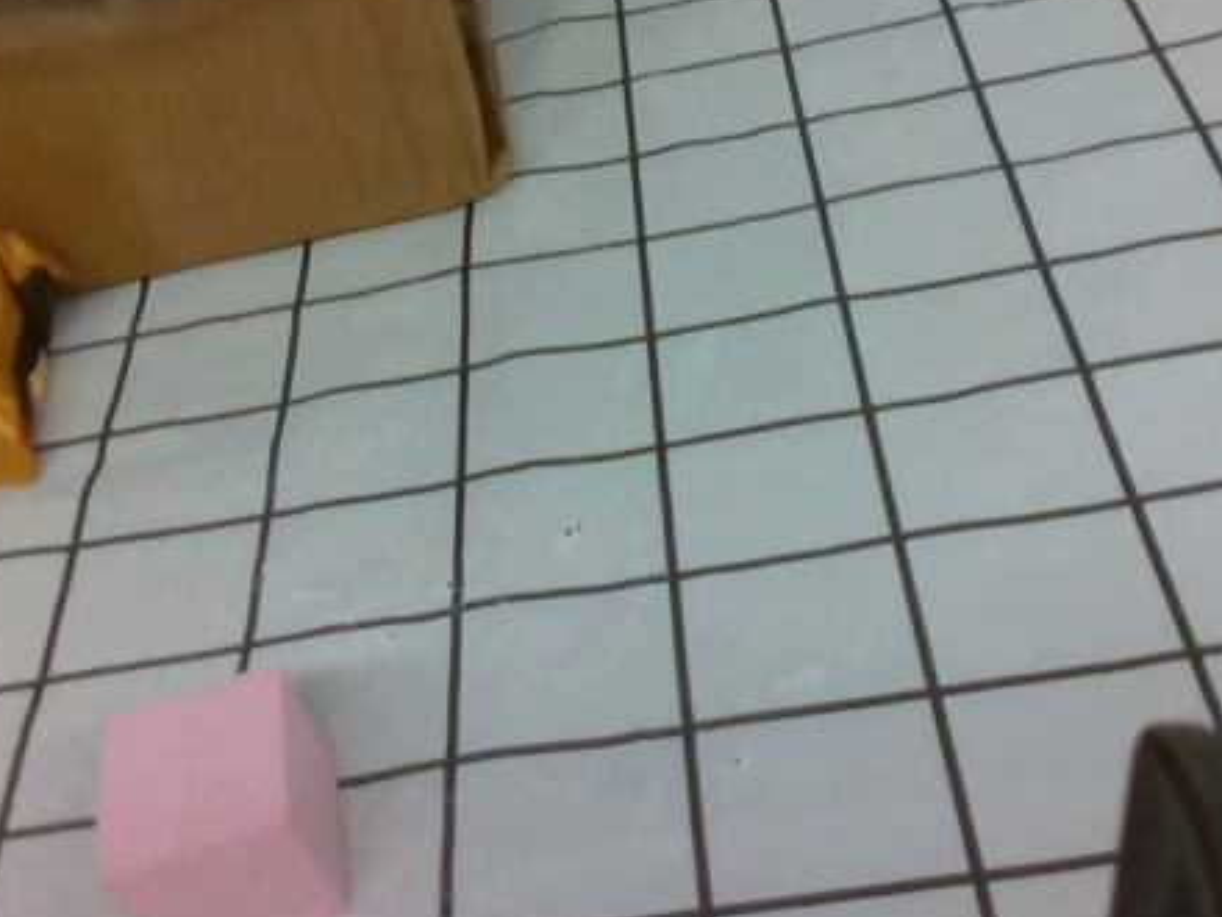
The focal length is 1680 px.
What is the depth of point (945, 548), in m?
0.386
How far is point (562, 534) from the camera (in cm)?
40.8
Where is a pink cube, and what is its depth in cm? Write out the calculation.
Position in the image: (220, 782)
Opposite edges: (97, 857), (338, 782)
Size in the image = sqrt((338 - 97)^2 + (857 - 782)^2) = 252 px
True size ≈ 5.3 cm
Distance from the camera = focal length * true size / size in the image = 1680 * 5.3 / 252 = 35.3 cm
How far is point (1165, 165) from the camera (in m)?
0.470
